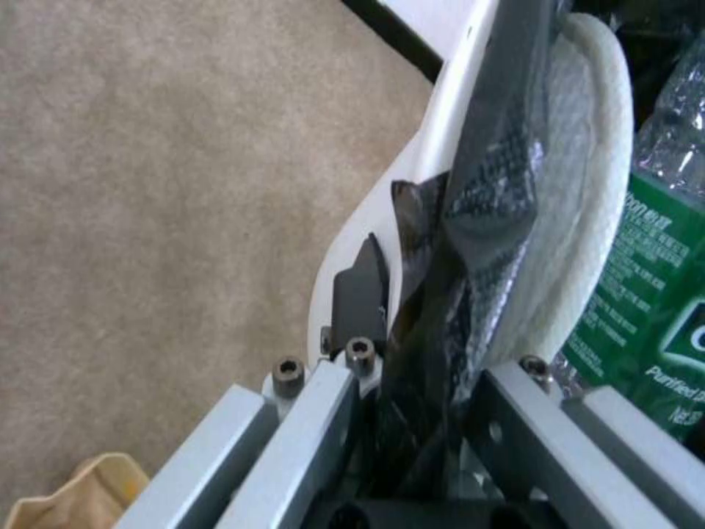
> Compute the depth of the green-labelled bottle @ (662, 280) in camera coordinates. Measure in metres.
0.126
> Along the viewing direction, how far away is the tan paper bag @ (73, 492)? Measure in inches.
11.9
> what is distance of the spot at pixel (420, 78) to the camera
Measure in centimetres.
90.3
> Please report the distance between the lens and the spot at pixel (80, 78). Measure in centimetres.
41.8
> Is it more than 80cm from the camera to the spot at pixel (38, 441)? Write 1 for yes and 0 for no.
0
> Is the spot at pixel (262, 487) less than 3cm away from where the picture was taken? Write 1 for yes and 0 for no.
0
